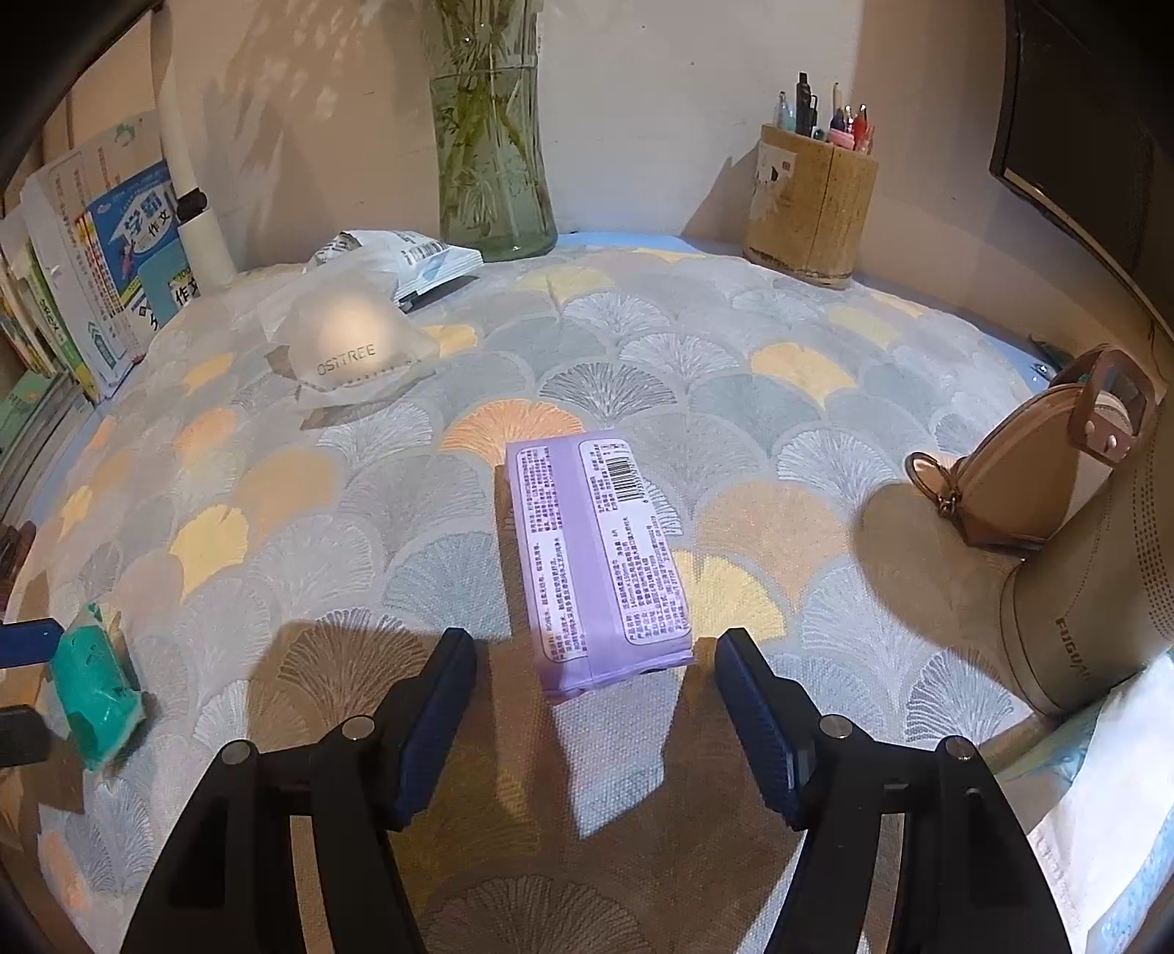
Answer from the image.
The arm nudges the purple tissue pack directly toward the crumpled packet at (404, 254). In which image direction does the purple tissue pack move, left or right?
left
To widen the gap between the crumpled packet at (404, 254) and the purple tissue pack by moving only the crumpled packet at (404, 254), should it be shoved right or left in the image?
left
Which side, left or right, should the arm veer to deliberately nudge the pen holder at (811, 206)?
right
